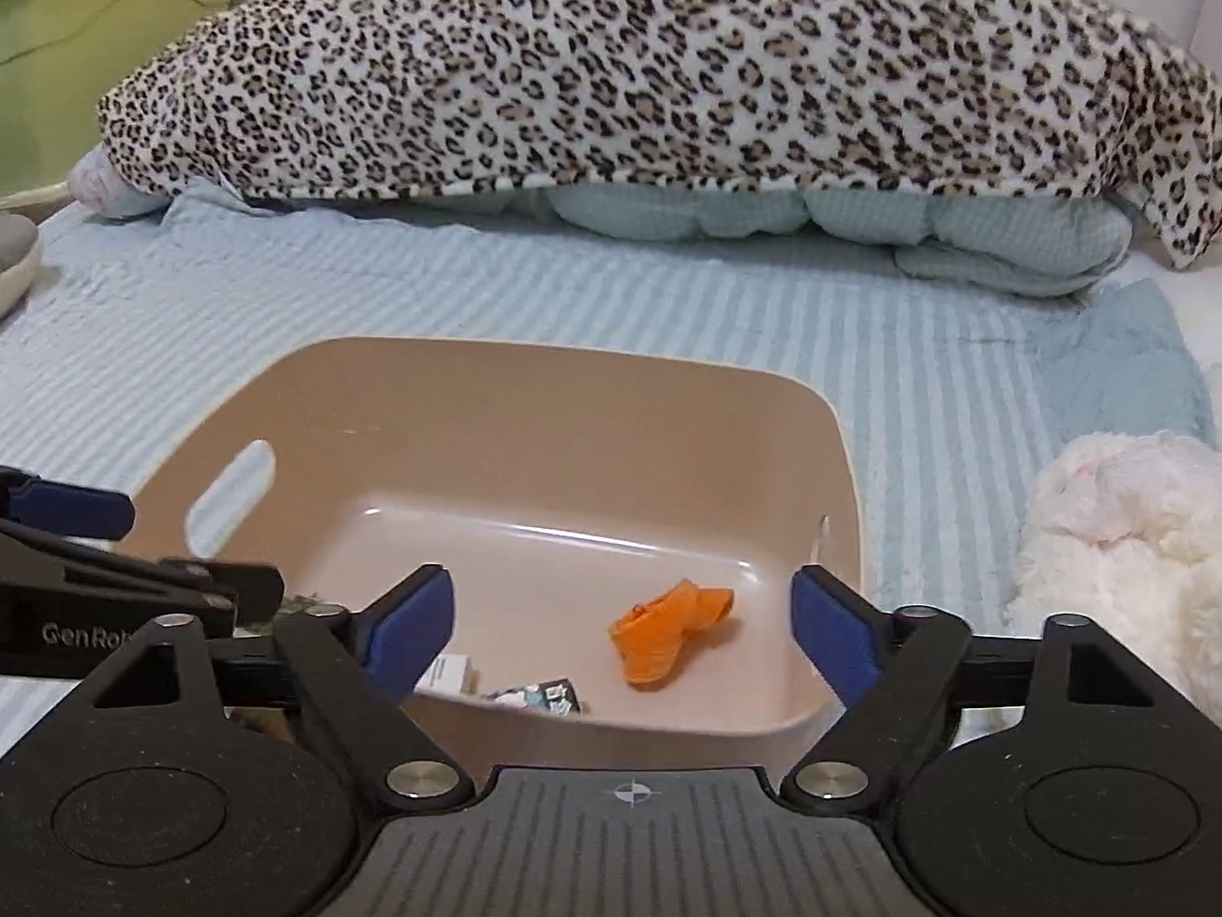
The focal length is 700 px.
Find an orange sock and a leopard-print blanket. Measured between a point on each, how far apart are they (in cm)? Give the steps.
Orange sock: at (674, 630), depth ≈ 31.4 cm
Leopard-print blanket: at (664, 55), depth ≈ 63.1 cm
Offset across the image ≈ 46.5 cm
Depth offset = 63.1 - 31.4 = 31.7 cm
Total distance = √(offset across the image² + depth offset²) = √(46.5² + 31.7²) = 56.3 cm
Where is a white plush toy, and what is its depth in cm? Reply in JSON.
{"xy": [1165, 537], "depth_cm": 25.3}
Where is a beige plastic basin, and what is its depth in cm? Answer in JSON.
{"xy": [488, 380], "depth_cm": 36.5}
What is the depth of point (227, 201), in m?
0.82
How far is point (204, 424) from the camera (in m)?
0.30
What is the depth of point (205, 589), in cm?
15.0
